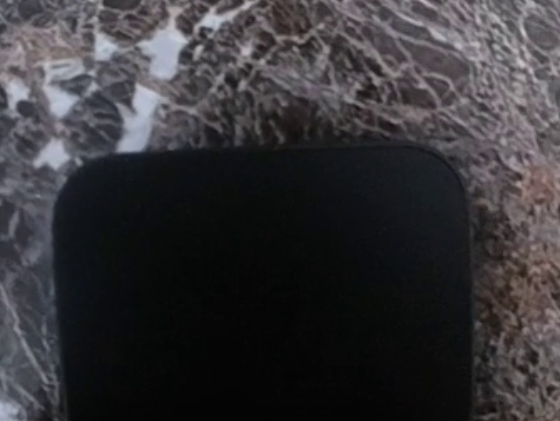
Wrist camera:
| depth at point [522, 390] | 10 cm |
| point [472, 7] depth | 10 cm |
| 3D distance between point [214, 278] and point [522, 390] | 6 cm |
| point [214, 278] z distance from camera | 9 cm |
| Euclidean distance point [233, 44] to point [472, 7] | 5 cm |
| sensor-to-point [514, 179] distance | 10 cm |
